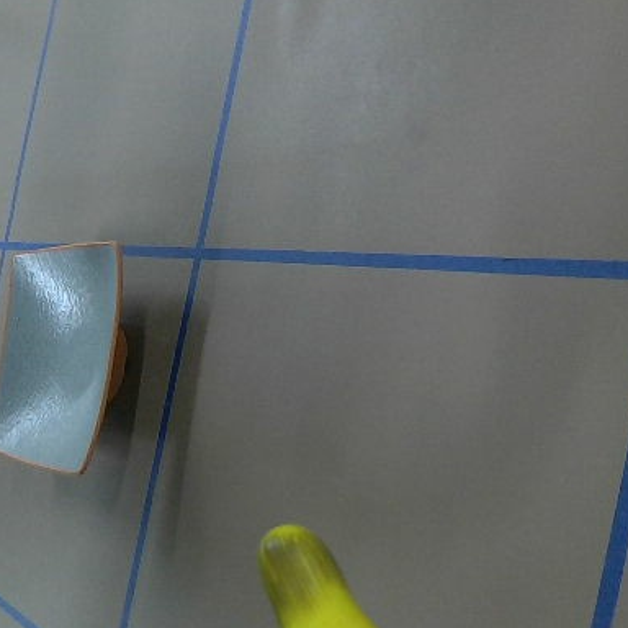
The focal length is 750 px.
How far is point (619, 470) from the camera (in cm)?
39.4
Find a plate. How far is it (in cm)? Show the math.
Pixel: (62, 360)
Opposite edges: (43, 466), (79, 243)
Size in the image = √((79 - 43)² + (466 - 243)²) = 226 px
Physical size ≈ 21.2 cm
Distance from the camera = focal length · physical size / size in the image = 750 · 21.2 / 226 = 70.4 cm
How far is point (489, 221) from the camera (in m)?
0.47
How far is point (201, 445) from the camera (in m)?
0.64
